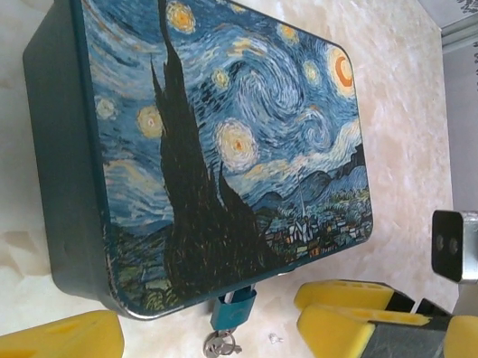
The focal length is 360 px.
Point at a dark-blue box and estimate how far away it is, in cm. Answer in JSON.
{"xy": [200, 148], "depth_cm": 14.2}
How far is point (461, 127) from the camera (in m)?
0.688
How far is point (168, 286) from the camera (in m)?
0.126
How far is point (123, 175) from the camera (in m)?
0.118
